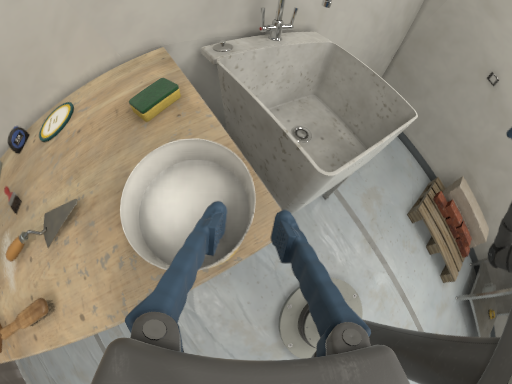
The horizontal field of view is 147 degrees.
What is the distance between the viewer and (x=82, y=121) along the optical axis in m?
0.329

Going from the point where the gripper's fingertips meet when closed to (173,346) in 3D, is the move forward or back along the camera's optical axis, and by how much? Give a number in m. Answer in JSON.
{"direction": "back", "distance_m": 0.126}

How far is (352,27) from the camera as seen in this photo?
0.760m

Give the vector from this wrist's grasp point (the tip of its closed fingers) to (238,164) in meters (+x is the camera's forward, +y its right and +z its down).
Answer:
(0.024, -0.012, -0.055)

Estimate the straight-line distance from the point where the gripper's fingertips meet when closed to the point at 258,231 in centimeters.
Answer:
10.2

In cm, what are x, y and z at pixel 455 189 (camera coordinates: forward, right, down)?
(107.6, 168.0, -2.1)

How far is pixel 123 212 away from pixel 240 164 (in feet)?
0.417

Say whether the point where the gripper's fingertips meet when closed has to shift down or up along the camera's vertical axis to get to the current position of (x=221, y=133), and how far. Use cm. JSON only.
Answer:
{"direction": "up", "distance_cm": 12.9}

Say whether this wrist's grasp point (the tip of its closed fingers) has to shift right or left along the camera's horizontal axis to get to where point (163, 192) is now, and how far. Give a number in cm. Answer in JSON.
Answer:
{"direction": "left", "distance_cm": 9.9}

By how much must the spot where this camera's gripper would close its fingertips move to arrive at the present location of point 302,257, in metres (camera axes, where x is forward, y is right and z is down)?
(-0.053, 0.036, 0.015)

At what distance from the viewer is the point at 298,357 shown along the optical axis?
845mm

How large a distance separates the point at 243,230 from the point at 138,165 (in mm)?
129

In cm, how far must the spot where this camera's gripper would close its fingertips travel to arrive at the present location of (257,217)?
10.6

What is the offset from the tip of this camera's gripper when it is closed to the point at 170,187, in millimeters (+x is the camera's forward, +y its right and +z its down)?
(37, -91, -33)

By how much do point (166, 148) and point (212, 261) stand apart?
0.128 meters

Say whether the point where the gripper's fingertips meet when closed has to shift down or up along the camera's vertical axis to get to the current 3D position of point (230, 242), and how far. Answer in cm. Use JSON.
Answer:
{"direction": "down", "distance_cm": 2.3}

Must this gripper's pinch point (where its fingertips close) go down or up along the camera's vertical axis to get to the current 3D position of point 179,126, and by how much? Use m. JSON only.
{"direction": "up", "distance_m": 0.148}

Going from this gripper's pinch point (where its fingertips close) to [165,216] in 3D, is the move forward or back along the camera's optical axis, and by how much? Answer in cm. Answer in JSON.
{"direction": "forward", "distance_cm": 2.4}

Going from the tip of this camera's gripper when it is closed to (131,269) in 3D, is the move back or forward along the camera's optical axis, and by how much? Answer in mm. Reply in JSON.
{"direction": "forward", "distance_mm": 56}

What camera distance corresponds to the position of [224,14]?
0.474 metres
